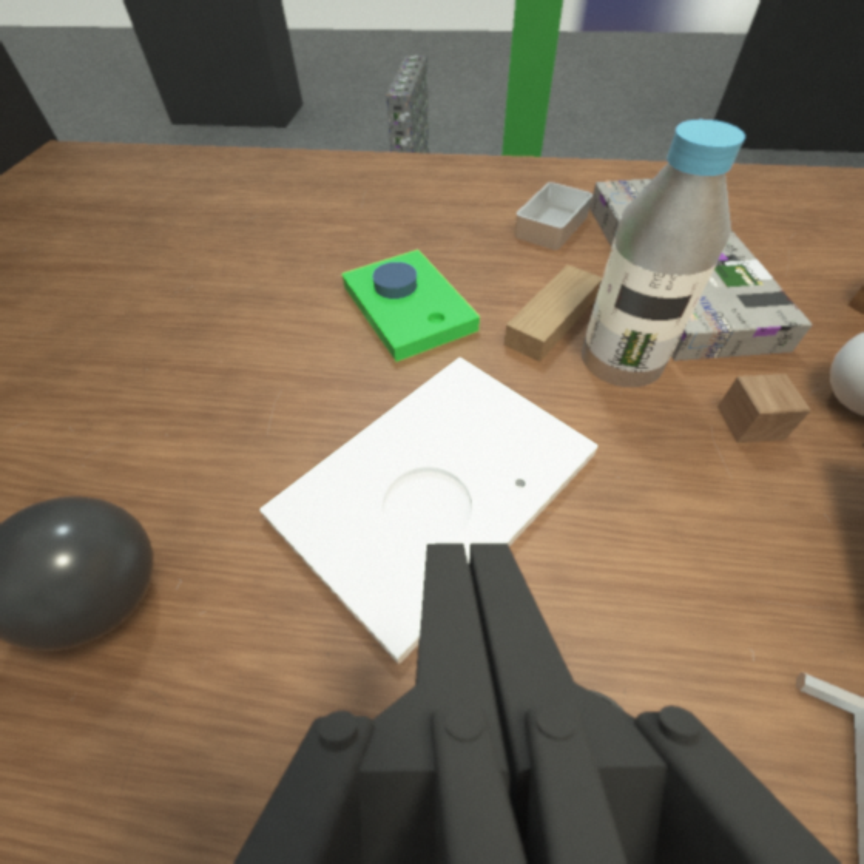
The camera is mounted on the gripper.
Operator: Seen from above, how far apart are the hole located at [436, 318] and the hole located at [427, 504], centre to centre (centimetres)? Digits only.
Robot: 15.1
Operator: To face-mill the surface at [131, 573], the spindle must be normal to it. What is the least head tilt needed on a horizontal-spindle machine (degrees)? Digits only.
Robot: 7
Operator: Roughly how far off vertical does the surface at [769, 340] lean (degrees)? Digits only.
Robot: 0
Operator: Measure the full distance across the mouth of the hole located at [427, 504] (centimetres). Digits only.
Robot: 4.9
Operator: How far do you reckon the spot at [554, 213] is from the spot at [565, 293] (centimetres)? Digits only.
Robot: 14.7
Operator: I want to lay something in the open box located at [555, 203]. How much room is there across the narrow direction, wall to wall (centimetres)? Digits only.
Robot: 4.1
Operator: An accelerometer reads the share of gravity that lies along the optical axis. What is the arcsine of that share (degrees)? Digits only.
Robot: 52
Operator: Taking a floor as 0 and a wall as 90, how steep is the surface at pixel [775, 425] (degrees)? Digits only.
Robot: 90
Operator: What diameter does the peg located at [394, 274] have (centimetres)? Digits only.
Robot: 3.4
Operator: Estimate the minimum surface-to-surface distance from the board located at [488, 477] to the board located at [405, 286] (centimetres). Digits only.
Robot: 2.7
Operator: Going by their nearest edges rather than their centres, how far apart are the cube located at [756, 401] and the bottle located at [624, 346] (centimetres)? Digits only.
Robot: 3.9
